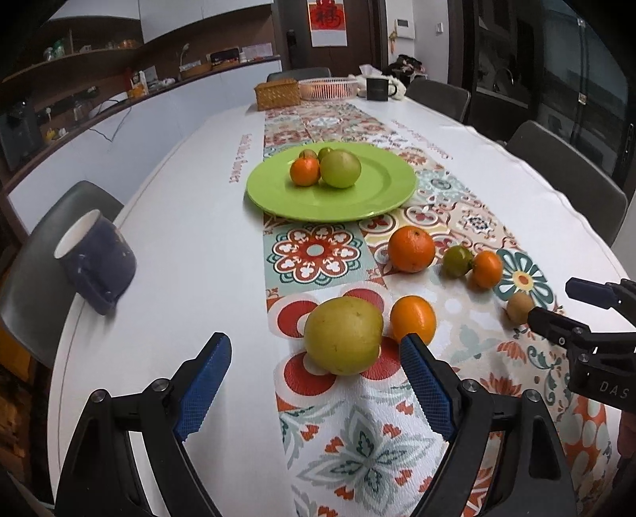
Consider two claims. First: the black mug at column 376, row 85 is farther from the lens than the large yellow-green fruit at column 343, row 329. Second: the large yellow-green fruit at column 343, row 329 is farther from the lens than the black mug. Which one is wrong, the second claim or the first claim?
the second claim

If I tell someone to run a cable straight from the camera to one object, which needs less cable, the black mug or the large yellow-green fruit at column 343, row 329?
the large yellow-green fruit

